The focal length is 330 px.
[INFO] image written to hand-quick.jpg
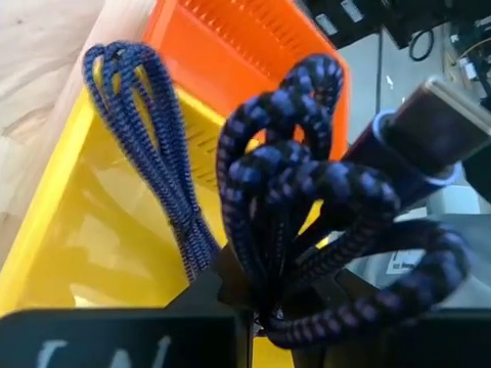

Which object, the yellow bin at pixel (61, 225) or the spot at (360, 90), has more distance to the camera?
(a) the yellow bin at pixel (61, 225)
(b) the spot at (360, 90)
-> (b) the spot at (360, 90)
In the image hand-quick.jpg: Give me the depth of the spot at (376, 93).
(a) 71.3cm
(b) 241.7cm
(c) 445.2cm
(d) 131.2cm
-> (b) 241.7cm
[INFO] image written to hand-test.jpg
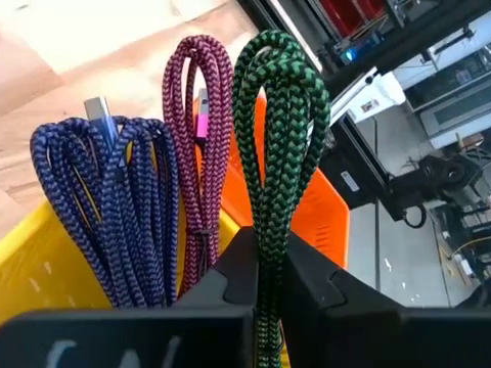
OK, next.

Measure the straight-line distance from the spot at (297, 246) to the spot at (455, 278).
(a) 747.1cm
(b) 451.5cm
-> (b) 451.5cm
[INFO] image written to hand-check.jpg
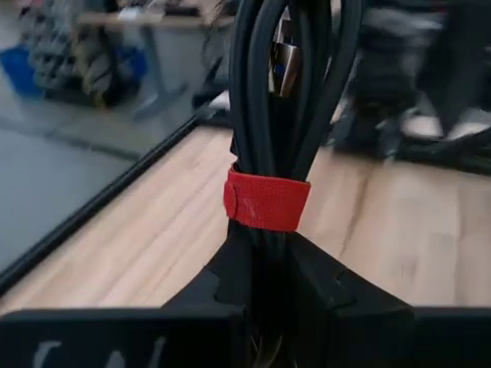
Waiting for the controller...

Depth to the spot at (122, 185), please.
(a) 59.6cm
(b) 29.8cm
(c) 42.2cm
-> (a) 59.6cm
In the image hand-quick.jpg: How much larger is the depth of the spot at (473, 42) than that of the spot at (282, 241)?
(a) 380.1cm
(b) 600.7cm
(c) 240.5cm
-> (a) 380.1cm
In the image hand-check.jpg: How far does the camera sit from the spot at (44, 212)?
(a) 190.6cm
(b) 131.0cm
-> (a) 190.6cm
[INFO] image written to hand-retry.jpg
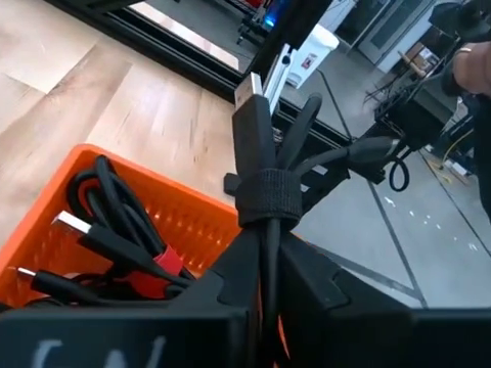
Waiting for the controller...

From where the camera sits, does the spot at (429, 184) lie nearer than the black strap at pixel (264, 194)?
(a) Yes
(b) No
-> (b) No
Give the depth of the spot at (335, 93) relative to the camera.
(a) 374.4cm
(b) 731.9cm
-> (a) 374.4cm
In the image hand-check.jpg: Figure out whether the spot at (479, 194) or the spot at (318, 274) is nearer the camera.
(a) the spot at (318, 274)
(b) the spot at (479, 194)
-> (a) the spot at (318, 274)
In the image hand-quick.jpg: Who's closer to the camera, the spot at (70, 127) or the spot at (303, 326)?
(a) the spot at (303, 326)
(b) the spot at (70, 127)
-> (a) the spot at (303, 326)
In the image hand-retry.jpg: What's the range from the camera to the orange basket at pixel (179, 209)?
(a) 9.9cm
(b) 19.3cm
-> (b) 19.3cm
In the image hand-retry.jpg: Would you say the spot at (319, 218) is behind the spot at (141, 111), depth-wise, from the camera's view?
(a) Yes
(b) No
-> (a) Yes
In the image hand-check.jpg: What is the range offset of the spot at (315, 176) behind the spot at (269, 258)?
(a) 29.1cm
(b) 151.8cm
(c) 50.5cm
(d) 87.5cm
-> (c) 50.5cm
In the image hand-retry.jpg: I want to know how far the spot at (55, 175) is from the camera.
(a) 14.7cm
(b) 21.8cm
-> (a) 14.7cm
